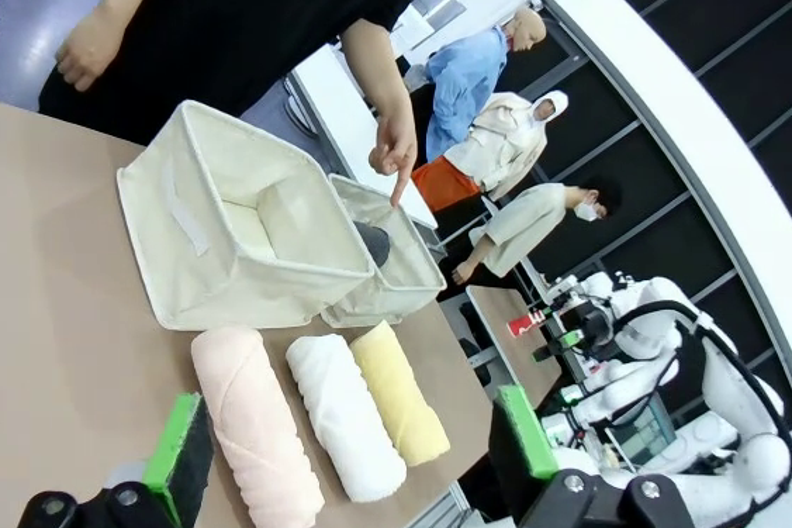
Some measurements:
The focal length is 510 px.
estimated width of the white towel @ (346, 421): 8.0 centimeters
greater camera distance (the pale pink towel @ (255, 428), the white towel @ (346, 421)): The white towel
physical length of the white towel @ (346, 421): 21.4 centimeters
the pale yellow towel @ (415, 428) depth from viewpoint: 69.5 centimeters
